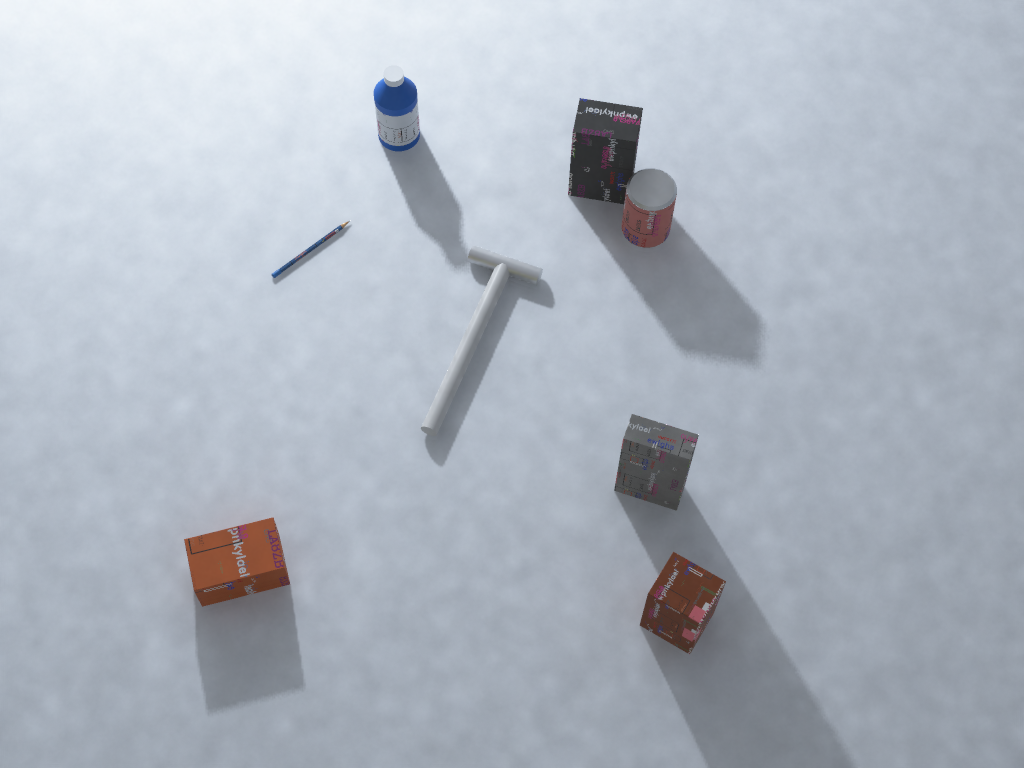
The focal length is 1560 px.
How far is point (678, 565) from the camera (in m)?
1.986
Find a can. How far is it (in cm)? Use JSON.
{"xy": [648, 207], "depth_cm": 225.5}
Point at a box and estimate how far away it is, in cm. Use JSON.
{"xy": [236, 562], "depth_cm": 204.9}
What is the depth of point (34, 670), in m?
2.047
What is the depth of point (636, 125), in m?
2.254
